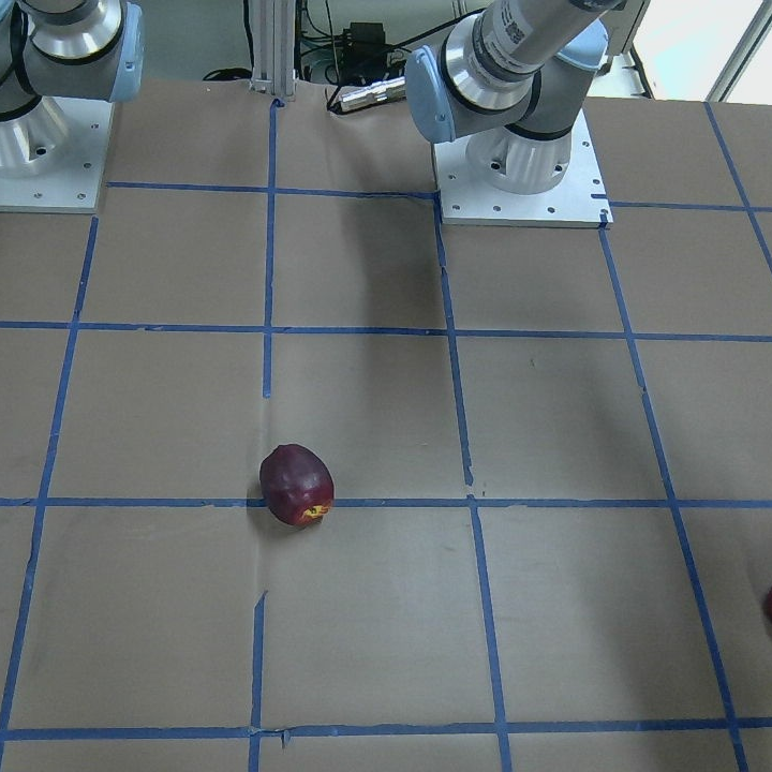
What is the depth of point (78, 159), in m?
1.090
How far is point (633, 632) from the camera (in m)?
0.801
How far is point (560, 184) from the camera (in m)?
1.102
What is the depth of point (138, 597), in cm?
79.5
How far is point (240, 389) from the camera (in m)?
0.925
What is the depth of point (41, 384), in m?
0.914
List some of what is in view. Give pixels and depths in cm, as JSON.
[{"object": "dark red apple", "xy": [297, 486], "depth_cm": 79.3}, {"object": "aluminium frame post", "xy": [273, 20], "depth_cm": 108.8}]
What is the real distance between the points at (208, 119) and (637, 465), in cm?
80.0
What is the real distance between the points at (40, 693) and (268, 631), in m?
0.232
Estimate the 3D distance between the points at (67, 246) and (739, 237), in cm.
96.3
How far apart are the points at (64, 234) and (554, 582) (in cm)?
78.0
